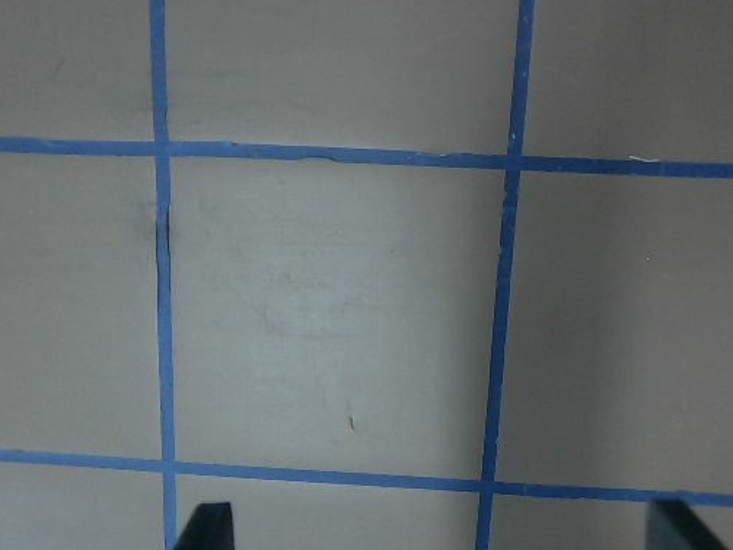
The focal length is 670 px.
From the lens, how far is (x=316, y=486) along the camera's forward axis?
0.511 m

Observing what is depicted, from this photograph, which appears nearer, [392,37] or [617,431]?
[392,37]

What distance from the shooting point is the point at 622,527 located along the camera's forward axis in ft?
1.636

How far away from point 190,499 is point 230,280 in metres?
0.176

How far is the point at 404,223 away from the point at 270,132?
11.0 centimetres

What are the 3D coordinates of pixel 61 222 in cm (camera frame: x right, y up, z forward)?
(-21.5, 3.7, 48.3)

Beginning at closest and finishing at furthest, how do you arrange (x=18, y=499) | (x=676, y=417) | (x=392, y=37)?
(x=392, y=37) < (x=676, y=417) < (x=18, y=499)

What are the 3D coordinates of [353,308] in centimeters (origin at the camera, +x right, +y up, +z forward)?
(-0.9, -2.4, 48.0)

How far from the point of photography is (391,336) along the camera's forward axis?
1.581 feet

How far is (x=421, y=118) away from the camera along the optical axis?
449 mm

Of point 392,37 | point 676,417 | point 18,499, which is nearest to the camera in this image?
point 392,37

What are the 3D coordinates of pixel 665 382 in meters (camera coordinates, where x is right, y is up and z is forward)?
(0.212, -0.077, 0.474)

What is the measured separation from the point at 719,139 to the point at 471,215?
0.169m

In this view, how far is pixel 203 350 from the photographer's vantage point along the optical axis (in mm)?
495

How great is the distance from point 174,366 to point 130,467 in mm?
90

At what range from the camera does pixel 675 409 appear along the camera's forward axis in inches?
18.79

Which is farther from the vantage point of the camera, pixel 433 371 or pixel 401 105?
pixel 433 371

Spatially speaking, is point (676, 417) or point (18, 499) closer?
point (676, 417)

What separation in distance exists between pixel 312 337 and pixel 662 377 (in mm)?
251

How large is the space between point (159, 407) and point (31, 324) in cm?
11.1

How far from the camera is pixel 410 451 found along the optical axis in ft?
1.638

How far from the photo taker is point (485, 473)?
49.8 centimetres

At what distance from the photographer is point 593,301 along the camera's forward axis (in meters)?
0.466
